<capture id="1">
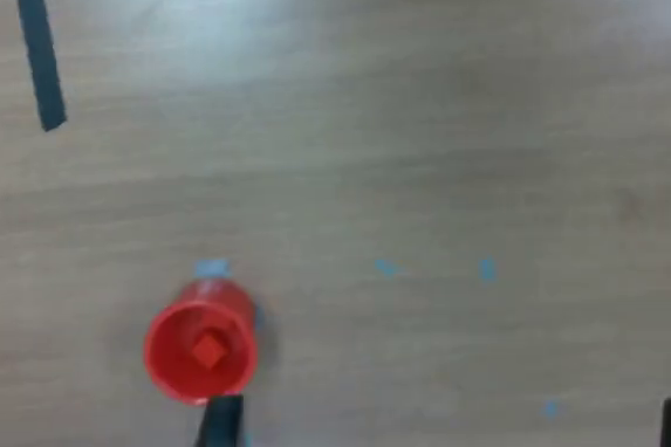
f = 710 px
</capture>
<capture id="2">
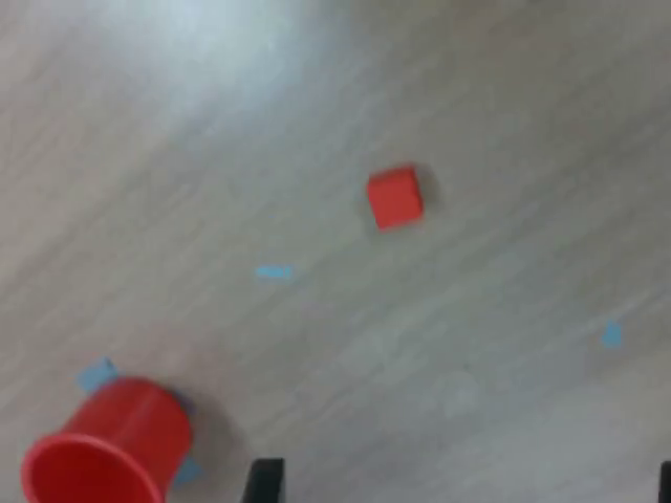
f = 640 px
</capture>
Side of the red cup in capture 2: left.
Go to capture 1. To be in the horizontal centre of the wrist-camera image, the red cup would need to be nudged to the right.
